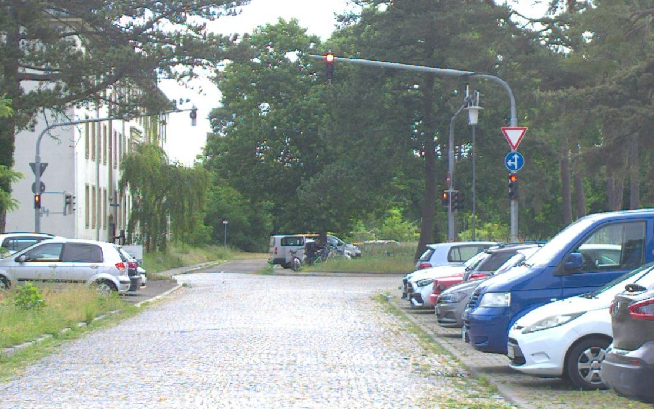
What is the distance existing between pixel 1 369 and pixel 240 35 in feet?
139

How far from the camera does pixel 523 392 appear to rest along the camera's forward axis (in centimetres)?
2115

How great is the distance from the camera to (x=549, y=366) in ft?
70.9

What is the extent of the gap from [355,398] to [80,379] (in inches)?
142

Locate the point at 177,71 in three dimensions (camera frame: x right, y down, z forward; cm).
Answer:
(-478, -422, 6474)

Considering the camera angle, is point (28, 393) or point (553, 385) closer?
point (28, 393)

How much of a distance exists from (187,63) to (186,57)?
1.38 metres

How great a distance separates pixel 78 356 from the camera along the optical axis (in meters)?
26.6

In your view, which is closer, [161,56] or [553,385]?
[553,385]

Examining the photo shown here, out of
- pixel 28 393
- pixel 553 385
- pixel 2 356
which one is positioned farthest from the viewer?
pixel 2 356

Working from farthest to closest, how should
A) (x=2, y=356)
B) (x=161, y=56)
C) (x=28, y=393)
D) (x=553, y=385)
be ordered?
(x=161, y=56)
(x=2, y=356)
(x=553, y=385)
(x=28, y=393)

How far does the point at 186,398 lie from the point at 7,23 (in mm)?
45682

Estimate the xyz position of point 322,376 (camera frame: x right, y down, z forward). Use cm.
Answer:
(-5, 193, 2270)

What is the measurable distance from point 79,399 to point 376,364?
636cm

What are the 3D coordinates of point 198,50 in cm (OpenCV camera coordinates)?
(-416, -498, 6570)

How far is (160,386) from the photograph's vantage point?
68.3 ft

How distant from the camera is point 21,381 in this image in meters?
22.8

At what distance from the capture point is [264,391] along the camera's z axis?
20318 millimetres

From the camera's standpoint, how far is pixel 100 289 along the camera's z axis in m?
44.0

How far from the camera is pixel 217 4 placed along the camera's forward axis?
67.7 m

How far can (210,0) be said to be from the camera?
224 ft

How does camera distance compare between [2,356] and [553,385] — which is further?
[2,356]

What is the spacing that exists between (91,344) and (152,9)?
4001 cm
